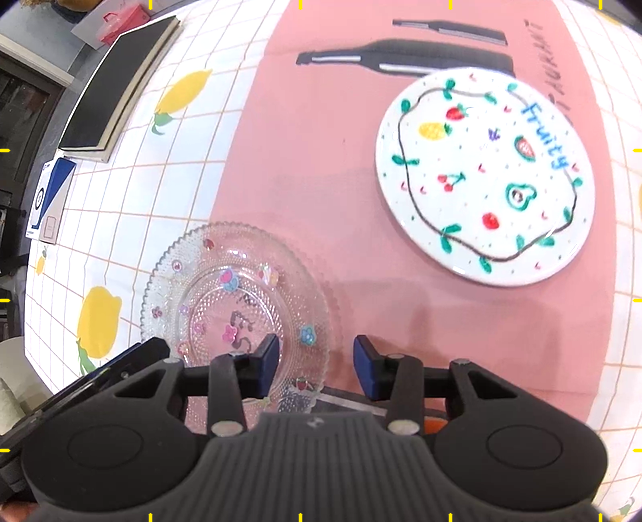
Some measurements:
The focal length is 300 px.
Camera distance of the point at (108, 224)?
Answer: around 25.7 cm
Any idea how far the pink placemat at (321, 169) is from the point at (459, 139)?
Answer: around 9.4 cm
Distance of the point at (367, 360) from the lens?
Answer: around 10.5 cm
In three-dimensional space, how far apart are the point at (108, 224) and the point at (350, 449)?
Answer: around 31.7 cm
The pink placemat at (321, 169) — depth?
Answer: around 19.4 cm
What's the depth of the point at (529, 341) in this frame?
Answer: around 14.4 cm
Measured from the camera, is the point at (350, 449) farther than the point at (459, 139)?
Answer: no
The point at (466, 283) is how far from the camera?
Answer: around 15.9 cm
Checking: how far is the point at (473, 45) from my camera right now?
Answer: around 16.9 cm
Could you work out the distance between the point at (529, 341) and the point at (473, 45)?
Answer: around 22.7 cm
